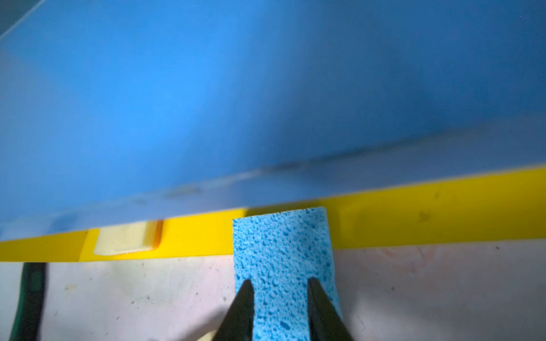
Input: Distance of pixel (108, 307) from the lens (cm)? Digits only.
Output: 21.4
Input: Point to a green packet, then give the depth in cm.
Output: can't see any green packet
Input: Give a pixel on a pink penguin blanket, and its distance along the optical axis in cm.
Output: not found
